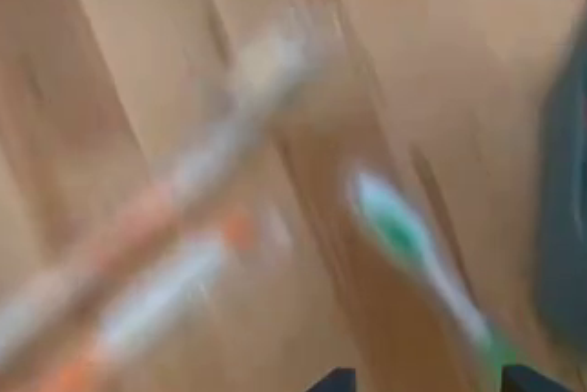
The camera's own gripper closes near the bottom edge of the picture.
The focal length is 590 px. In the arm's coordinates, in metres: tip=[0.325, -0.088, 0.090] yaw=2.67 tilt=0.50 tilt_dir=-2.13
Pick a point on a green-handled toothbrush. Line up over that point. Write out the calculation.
Green-handled toothbrush: at (389, 216)
Spot straight below the gripper: (396, 376)
Error right in the image ≈ -0.004 m
Error up in the image ≈ 0.053 m
Image right, in the arm's axes = (cos(yaw), sin(yaw)) = (cos(2.67), sin(2.67)) = (-0.891, 0.454)
Image up, in the arm's axes = (-sin(yaw), cos(yaw)) = (-0.454, -0.891)
Move = error right × image right + error up × image up = -0.004 × (-0.891, 0.454) + 0.053 × (-0.454, -0.891) = (-0.020, -0.049) m
New position = tip + move = (0.325, -0.088) + (-0.020, -0.049) = (0.305, -0.137) m
Distance to move = √((-0.020)² + (-0.049)²) = 0.053 m
Lined up already (within 0.02 m)? 0.053 ≥ 0.02, so no
